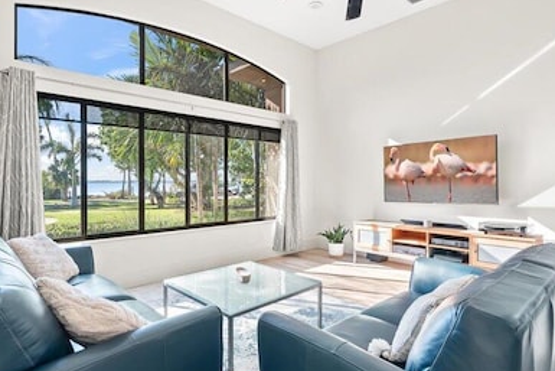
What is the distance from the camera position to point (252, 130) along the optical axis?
528 centimetres

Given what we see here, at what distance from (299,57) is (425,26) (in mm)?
1952

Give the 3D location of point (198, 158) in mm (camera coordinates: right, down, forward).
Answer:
(-1049, -355, 4639)

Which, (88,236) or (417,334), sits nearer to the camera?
(417,334)

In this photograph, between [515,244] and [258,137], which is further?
[258,137]

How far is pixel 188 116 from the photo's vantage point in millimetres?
4454

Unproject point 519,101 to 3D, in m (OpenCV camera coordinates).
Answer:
(2.72, -0.94, 3.99)

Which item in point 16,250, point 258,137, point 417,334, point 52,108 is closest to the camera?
point 417,334

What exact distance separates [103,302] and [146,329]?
21 cm

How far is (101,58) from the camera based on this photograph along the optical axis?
374cm

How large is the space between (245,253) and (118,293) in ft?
9.34

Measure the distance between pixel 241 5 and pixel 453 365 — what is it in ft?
15.4

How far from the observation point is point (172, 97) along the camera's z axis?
13.8 ft

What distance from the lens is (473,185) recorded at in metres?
4.21

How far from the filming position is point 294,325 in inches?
52.8

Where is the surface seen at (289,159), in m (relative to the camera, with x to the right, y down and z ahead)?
(0.17, -0.39, 5.44)

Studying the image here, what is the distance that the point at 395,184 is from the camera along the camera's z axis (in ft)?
16.1

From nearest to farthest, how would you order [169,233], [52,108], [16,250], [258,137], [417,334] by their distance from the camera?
1. [417,334]
2. [16,250]
3. [52,108]
4. [169,233]
5. [258,137]

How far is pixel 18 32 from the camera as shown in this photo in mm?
3235

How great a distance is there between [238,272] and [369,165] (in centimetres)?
314

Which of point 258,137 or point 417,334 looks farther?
point 258,137

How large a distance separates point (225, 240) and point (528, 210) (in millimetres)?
3659

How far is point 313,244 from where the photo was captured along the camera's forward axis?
598 centimetres
